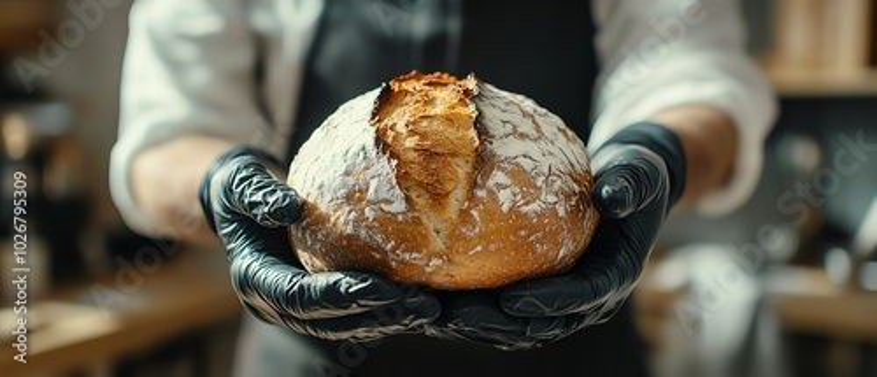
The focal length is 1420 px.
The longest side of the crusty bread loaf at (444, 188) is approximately 19.6 centimeters.
